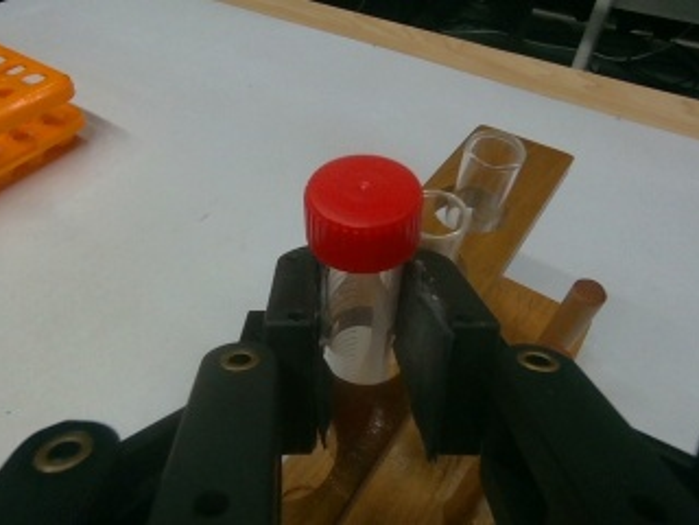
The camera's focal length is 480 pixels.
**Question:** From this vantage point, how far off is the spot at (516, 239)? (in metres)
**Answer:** 0.141 m, roughly.

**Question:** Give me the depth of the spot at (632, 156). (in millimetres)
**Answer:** 311 mm.

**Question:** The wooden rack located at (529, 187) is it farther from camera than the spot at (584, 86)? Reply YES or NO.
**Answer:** NO

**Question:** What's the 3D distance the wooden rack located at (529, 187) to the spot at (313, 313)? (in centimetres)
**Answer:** Approximately 10.9 cm.

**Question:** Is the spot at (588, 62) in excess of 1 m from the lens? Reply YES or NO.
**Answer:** YES

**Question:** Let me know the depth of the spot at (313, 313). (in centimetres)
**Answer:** Close to 7.2 cm.

